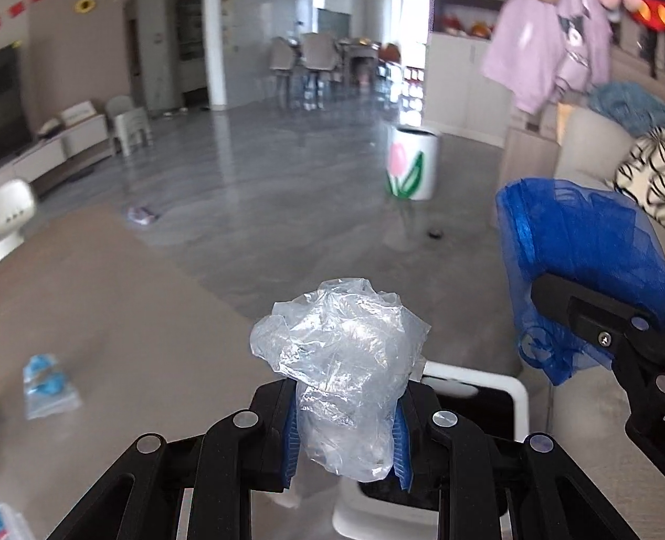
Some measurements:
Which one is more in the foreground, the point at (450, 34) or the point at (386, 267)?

It looks like the point at (386, 267) is nearer.

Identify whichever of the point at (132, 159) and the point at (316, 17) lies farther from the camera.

The point at (316, 17) is farther.

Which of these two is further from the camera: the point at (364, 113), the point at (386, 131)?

The farther one is the point at (364, 113).

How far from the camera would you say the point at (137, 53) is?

It's roughly 9.8 feet from the lens.

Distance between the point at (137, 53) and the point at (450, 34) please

~12.5 feet

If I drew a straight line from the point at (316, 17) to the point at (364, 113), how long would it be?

Estimated: 7.5 feet.

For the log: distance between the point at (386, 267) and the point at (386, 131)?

Approximately 5.6 feet.

